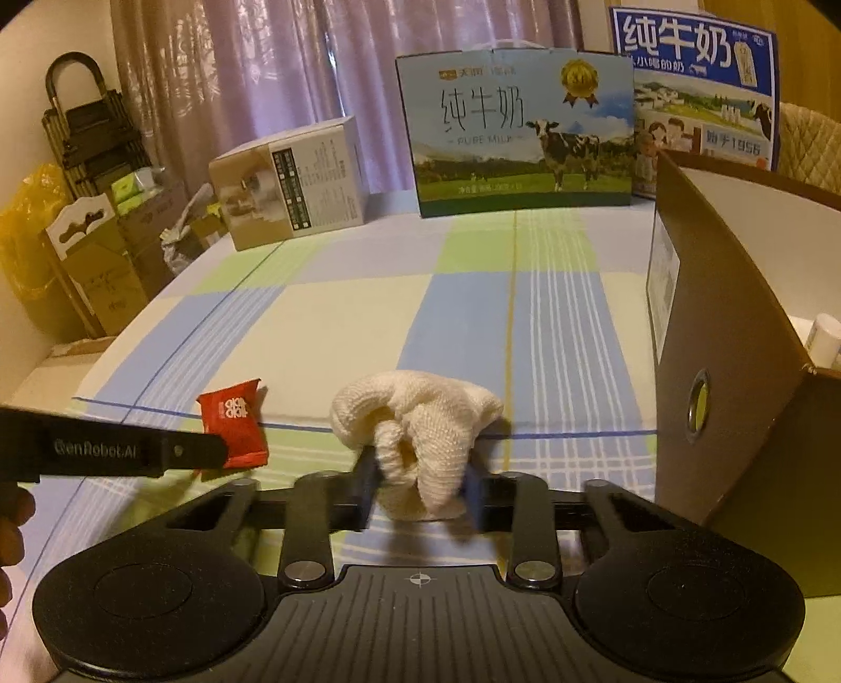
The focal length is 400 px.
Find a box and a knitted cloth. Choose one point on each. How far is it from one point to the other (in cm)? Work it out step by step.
Box: pixel (293, 183), depth ≈ 42.8 cm
Knitted cloth: pixel (421, 421), depth ≈ 12.6 cm
Gap in the image plane ≈ 28.2 cm
Depth gap = 42.8 − 12.6 = 30.2 cm
Straight-line distance = √(gap in the image plane² + depth gap²) = √(28.2² + 30.2²) = 41.3 cm
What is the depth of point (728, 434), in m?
0.082
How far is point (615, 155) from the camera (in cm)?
38.6
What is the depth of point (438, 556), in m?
0.154
